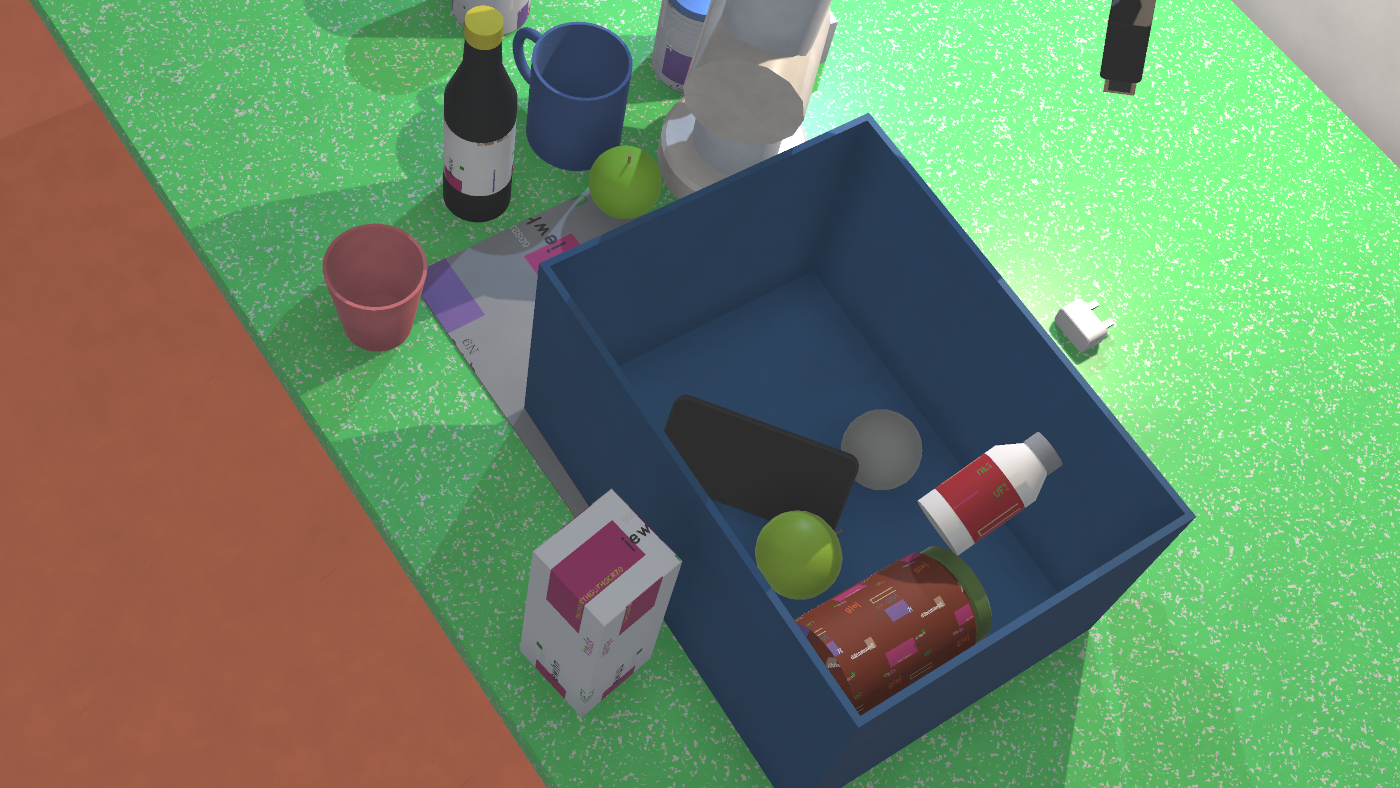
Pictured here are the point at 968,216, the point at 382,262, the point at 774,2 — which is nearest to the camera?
the point at 774,2

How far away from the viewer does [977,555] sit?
1393 millimetres

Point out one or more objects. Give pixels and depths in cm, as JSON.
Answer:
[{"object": "ball", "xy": [883, 448], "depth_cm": 135.7}, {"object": "box", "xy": [596, 601], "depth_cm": 112.4}]

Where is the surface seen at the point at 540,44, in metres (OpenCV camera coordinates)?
(-0.139, -0.305, 1.470)

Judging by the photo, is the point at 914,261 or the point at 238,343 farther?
the point at 238,343

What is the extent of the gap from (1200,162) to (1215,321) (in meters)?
0.183

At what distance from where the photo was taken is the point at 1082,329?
1495 millimetres

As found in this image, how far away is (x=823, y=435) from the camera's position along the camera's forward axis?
4.683ft

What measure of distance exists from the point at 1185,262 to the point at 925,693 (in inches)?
24.86

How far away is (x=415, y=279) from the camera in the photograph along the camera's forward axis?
4.562ft

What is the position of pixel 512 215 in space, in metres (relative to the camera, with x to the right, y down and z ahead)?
(-0.167, -0.159, 1.497)

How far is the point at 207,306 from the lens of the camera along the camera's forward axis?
7.911 feet

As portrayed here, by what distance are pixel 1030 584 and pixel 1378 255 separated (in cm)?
52.7

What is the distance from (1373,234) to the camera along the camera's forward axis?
1625 millimetres

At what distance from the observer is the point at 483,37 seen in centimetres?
129.7

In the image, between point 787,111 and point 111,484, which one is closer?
point 787,111

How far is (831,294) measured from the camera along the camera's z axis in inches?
58.92

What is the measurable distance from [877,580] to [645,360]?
32.6 centimetres
